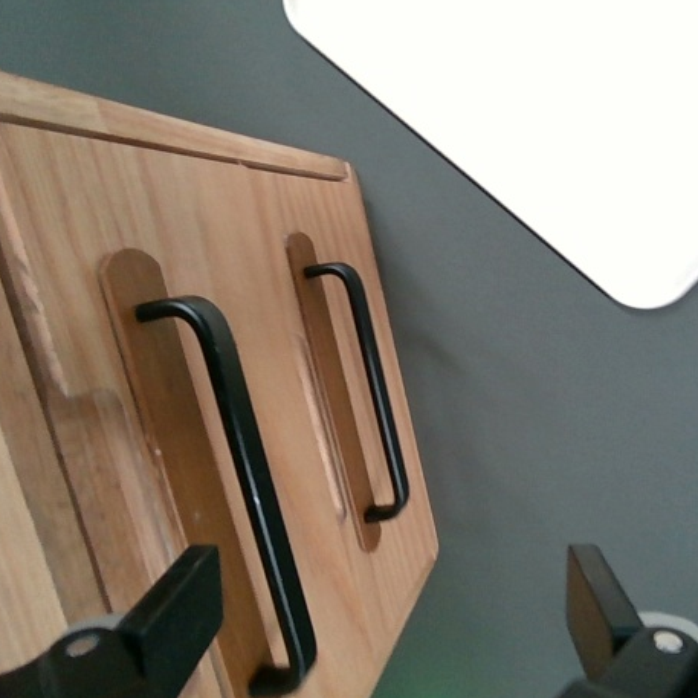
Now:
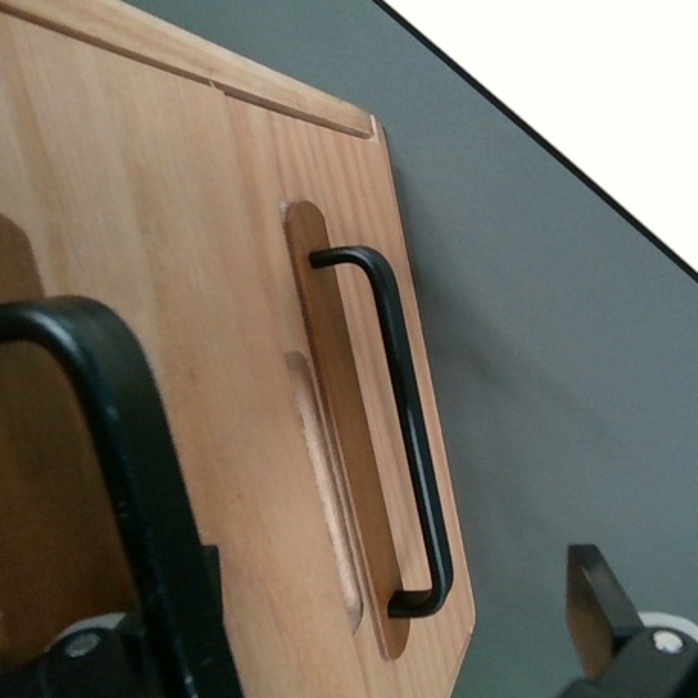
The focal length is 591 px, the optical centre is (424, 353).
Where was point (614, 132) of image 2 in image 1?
[523, 174]
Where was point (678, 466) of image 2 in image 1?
[583, 420]
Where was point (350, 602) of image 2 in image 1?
[337, 510]
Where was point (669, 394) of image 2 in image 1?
[573, 366]
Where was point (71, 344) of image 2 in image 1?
[195, 316]
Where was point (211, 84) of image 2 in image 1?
[239, 162]
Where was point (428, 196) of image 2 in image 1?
[391, 221]
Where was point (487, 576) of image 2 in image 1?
[447, 515]
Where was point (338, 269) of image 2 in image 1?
[323, 278]
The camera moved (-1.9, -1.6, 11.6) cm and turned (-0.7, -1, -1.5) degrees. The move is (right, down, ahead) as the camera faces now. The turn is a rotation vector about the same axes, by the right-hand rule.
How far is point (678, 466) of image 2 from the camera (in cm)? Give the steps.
In image 1: (583, 420)
Lens distortion: small
Corrected for the turn = (583, 420) rotated by (0.7, 1, 1.5) degrees = (592, 417)
Shift in x = 592 - 678 = -86 px
Pixels from centre = 592 - 424 = 168 px
Depth = (focal length · move right - pixels from centre · move ahead) / shift = (591 · (-1.9) - 168 · 11.6) / (-86) = (-1122.9 - 1948.8) / (-86) = -3071.7 / (-86) = 35.7 cm
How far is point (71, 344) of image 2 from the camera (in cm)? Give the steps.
In image 1: (195, 316)
Lens distortion: small
Corrected for the turn = (195, 316) rotated by (0.7, 1, 1.5) degrees = (208, 303)
Shift in x = 208 - 71 = 137 px
Pixels from centre = 208 - 424 = -216 px
Depth = (focal length · move right - pixels from centre · move ahead) / shift = (591 · (-1.9) - (-216) · 11.6) / 137 = (-1122.9 - (-2505.6)) / 137 = 1382.7 / 137 = 10.1 cm
